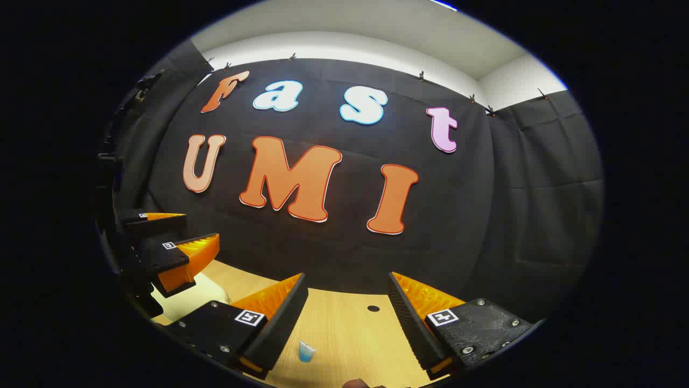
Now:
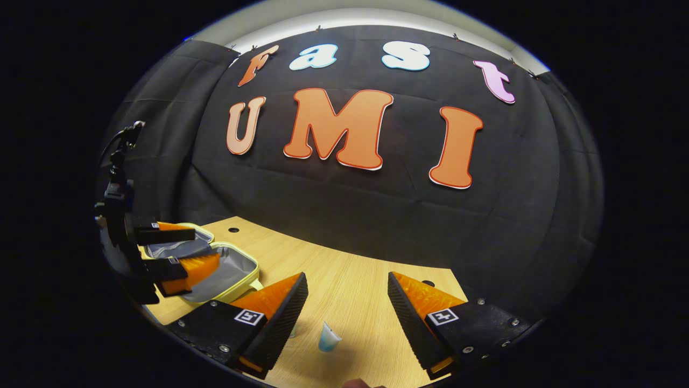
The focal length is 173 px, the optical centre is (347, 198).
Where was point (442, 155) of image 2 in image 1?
[379, 208]
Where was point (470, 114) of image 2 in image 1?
[407, 169]
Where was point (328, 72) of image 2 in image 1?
[288, 118]
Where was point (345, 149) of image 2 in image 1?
[295, 202]
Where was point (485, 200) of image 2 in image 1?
[417, 240]
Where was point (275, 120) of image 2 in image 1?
[232, 163]
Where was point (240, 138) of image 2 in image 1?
[197, 175]
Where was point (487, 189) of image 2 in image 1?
[418, 232]
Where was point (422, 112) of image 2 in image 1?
[367, 168]
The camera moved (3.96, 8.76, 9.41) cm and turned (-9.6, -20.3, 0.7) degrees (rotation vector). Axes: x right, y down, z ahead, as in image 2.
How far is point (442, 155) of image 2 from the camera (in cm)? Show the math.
In image 1: (379, 208)
Lens distortion: too large to triangulate
Estimated depth ≈ 46.6 cm
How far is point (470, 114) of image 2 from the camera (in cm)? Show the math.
In image 1: (407, 169)
Lens distortion: too large to triangulate
Estimated depth ≈ 40.6 cm
